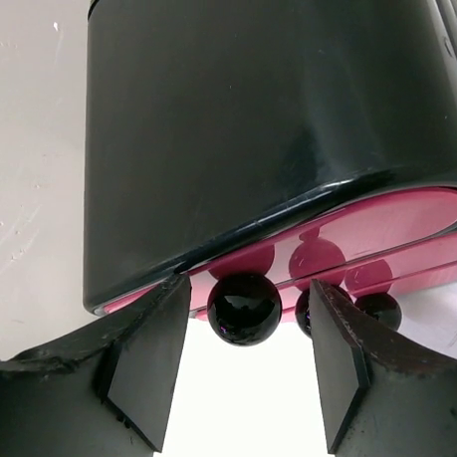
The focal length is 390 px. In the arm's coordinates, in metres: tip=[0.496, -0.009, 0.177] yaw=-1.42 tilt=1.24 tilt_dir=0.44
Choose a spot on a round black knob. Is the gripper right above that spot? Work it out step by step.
Round black knob: pixel (244, 301)
Going straight down, the gripper lands at: (256, 288)
Error right in the picture ≈ -0.005 m
Error up in the picture ≈ -0.005 m
Picture right, in the arm's axes = (cos(yaw), sin(yaw)) = (cos(-1.42), sin(-1.42)) = (0.150, -0.989)
Picture up, in the arm's axes = (-sin(yaw), cos(yaw)) = (0.989, 0.150)
Move = error right × picture right + error up × picture up = -0.005 × (0.150, -0.989) + (-0.005) × (0.989, 0.150) = (-0.006, 0.004) m
Goal = tip + move = (0.496, -0.009) + (-0.006, 0.004) = (0.490, -0.005) m
Length of the move = √((-0.006)² + 0.004²) = 0.007 m
Lined up (within 0.02 m)? 0.007 < 0.02, so yes
